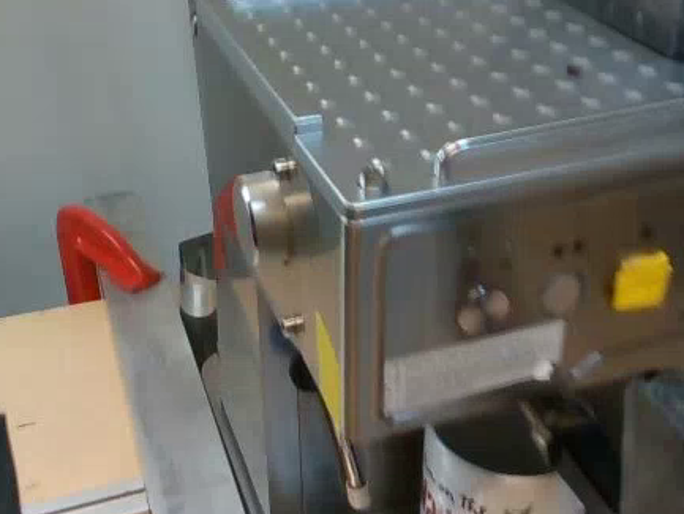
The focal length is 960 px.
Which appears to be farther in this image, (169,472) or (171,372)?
(171,372)

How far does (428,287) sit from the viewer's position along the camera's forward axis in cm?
31.5

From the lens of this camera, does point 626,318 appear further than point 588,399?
No

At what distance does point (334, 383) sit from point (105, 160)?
2.253ft

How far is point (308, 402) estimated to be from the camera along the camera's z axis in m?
0.483

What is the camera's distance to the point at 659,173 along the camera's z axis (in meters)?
0.327

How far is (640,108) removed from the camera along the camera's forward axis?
347 millimetres

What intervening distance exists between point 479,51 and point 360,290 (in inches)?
5.91

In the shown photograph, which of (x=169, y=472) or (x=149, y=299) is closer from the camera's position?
(x=169, y=472)

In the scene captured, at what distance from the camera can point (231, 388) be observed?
581 mm

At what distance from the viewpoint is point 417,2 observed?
46.3cm

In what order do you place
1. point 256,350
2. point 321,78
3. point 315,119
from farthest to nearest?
1. point 256,350
2. point 321,78
3. point 315,119

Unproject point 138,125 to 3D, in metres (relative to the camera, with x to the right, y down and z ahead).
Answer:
(-0.209, -0.135, 0.974)

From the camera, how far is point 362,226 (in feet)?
0.968

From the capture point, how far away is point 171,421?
0.618m

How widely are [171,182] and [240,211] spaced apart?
646mm

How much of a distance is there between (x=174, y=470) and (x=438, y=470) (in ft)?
0.630

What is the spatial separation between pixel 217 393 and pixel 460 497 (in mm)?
233

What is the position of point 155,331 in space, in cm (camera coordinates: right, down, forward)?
(-13.7, 5.5, 69.9)

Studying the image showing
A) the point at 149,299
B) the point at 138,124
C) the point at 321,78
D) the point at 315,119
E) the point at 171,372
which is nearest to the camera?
the point at 315,119

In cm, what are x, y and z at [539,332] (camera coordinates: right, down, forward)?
(7.0, 2.7, 34.5)

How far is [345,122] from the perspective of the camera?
34.7 cm

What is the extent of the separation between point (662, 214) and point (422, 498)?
22.0 cm
